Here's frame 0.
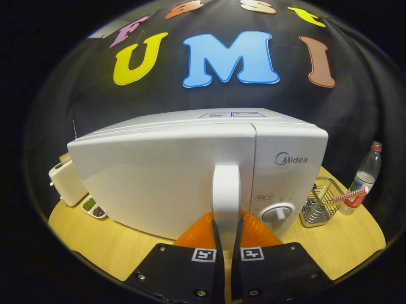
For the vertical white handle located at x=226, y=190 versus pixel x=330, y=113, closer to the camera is the vertical white handle located at x=226, y=190.
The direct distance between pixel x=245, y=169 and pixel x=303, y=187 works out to 67 millimetres.
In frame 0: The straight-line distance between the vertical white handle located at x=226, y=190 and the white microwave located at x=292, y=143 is 68 millimetres.
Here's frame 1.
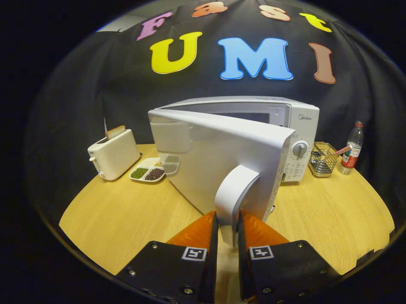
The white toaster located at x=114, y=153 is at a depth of 457 millimetres.
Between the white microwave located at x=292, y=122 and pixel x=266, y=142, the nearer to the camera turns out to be pixel x=266, y=142.
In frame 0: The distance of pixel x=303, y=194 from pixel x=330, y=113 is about 482 millimetres.
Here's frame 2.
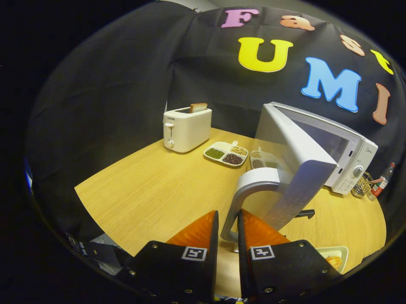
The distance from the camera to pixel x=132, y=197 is 321 millimetres.
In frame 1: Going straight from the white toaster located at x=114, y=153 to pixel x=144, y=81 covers 502 millimetres.
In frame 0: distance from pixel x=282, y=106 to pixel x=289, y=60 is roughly 217 millimetres
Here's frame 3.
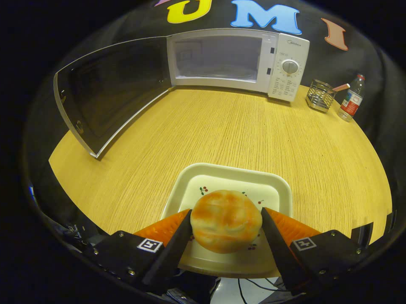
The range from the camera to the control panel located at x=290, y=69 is 219 millimetres.
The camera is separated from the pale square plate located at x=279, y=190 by 165 millimetres.
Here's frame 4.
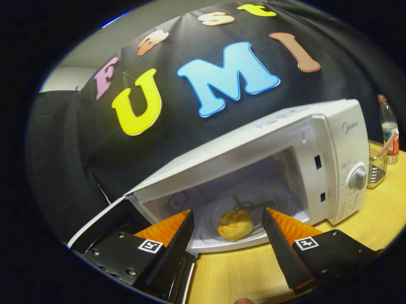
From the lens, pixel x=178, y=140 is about 561 millimetres away.
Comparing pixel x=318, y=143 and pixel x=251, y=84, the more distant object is pixel x=251, y=84.
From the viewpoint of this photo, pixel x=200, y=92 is 503 millimetres away.
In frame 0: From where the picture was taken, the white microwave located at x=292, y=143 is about 94 millimetres away.
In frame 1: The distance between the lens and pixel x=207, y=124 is 140 millimetres.
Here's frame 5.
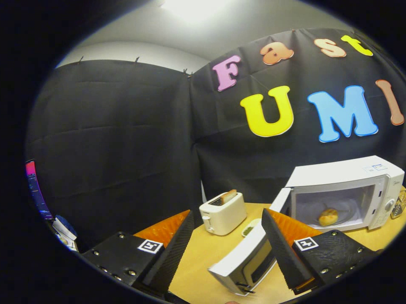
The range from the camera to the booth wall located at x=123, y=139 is 719 millimetres.
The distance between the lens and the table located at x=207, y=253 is 376 millimetres.
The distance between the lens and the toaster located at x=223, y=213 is 459 millimetres.
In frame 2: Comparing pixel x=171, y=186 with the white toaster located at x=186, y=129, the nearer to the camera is pixel x=171, y=186.
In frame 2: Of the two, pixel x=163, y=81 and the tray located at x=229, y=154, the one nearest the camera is the tray located at x=229, y=154.
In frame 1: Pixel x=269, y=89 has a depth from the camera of 532 millimetres.
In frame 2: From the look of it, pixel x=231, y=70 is 654 millimetres from the camera.
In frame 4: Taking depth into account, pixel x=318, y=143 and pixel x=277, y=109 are 386 millimetres apart.
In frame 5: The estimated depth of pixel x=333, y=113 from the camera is 424 millimetres.
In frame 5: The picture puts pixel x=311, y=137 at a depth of 535 millimetres.
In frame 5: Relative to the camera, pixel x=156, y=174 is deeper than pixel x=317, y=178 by 504 millimetres.
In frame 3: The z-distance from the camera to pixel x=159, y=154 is 240 millimetres.
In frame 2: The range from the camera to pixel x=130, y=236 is 215 millimetres.
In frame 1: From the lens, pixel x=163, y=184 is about 416 millimetres away.
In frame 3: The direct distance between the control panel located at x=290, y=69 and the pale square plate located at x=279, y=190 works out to 305 millimetres.
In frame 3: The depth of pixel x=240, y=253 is 115 millimetres.
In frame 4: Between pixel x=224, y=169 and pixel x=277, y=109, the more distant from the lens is pixel x=277, y=109.
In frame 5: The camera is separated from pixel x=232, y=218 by 490 millimetres.
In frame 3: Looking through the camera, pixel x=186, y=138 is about 261 millimetres away.
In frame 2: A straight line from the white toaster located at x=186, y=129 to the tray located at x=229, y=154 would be 193 millimetres long.
